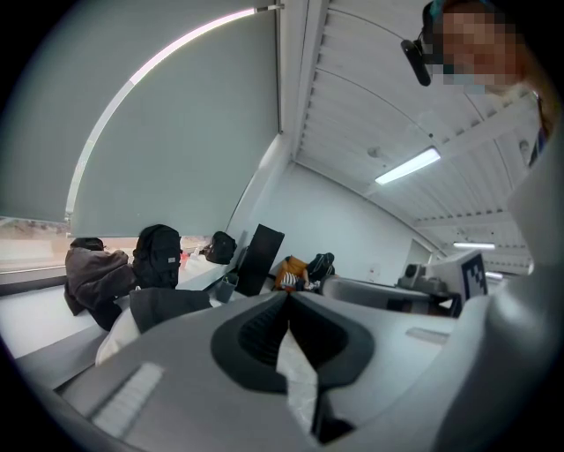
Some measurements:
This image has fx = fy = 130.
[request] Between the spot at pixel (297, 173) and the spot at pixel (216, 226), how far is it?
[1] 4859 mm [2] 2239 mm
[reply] [2]
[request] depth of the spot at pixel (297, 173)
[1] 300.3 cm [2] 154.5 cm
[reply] [1]
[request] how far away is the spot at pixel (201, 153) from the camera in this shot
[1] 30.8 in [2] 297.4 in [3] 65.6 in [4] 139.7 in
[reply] [1]
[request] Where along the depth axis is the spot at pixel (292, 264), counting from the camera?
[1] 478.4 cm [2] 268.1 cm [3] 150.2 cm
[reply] [2]
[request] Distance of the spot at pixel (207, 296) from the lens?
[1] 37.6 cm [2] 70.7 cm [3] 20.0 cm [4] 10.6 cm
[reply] [2]
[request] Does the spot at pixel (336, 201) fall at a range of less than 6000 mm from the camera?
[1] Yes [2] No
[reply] [1]
